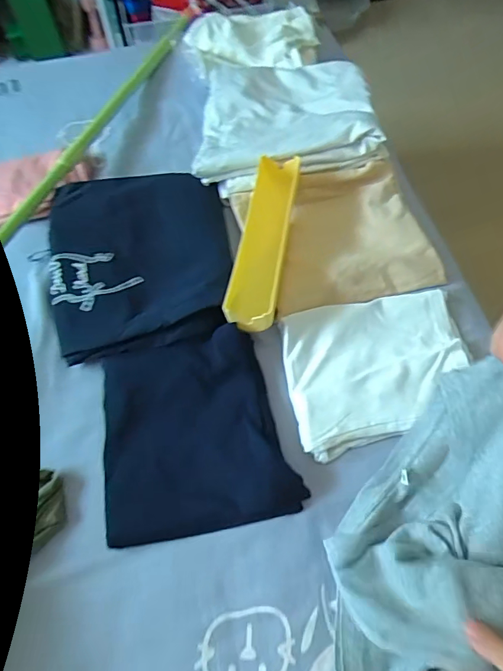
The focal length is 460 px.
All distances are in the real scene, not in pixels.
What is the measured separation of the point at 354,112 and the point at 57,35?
1226 mm

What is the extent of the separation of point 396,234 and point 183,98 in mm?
438

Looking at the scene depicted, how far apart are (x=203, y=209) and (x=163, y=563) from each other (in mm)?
462

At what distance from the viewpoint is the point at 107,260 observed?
583 mm

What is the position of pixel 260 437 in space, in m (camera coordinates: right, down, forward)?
(0.009, 0.109, 0.487)

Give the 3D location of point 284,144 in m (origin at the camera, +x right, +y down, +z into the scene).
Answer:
(0.046, -0.263, 0.628)

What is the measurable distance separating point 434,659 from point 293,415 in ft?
0.82

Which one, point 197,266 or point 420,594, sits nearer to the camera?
point 420,594

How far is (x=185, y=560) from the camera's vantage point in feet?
1.49

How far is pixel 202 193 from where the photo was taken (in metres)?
0.67

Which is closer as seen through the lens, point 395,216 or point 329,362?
point 329,362

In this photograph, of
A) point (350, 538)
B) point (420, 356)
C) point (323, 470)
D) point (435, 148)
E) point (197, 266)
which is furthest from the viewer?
point (435, 148)

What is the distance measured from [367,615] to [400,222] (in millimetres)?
471

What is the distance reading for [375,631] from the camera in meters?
0.36

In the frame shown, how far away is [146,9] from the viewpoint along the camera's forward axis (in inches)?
50.65

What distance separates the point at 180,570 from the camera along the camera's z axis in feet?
1.48

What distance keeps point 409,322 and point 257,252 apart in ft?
0.70

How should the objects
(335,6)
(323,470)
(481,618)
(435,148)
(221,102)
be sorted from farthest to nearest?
(435,148) > (335,6) > (221,102) > (323,470) > (481,618)

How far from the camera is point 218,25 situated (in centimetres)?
79.3

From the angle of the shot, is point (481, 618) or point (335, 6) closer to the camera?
point (481, 618)

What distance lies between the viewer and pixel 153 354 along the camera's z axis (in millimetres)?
536

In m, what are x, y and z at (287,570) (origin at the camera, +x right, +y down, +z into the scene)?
(0.035, 0.232, 0.450)

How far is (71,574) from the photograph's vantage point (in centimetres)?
44.9
